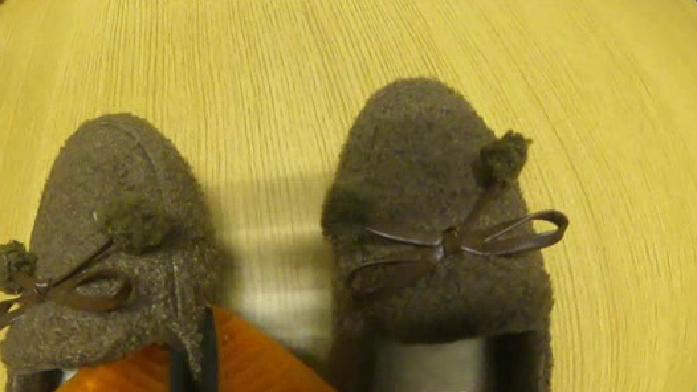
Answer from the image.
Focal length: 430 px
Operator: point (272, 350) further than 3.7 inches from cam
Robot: yep
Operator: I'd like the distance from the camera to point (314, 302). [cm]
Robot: 21.0 centimeters
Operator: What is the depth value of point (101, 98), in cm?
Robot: 24.6 centimeters
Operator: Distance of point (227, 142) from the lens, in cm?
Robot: 24.0 centimeters
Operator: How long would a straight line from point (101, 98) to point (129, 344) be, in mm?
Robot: 214 millimeters
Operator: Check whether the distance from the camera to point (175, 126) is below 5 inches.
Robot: nope
